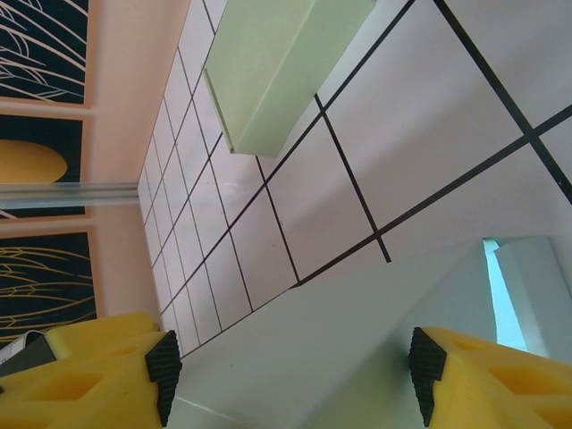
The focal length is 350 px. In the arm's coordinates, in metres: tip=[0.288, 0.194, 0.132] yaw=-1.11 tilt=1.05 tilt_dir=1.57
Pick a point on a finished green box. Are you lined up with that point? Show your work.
Finished green box: at (277, 48)
Where the gripper would land if it went straight down: (430, 307)
Error right in the picture ≈ -0.128 m
Error up in the picture ≈ 0.137 m
Picture right, in the arm's axes = (cos(yaw), sin(yaw)) = (cos(-1.11), sin(-1.11)) = (0.445, -0.896)
Picture up, in the arm's axes = (-sin(yaw), cos(yaw)) = (0.896, 0.445)
Move = error right × picture right + error up × picture up = -0.128 × (0.445, -0.896) + 0.137 × (0.896, 0.445) = (0.066, 0.176) m
Goal = tip + move = (0.288, 0.194) + (0.066, 0.176) = (0.354, 0.370) m
Distance to move = √(0.066² + 0.176²) = 0.188 m
Lined up (within 0.02 m)? 0.188 ≥ 0.02, so no
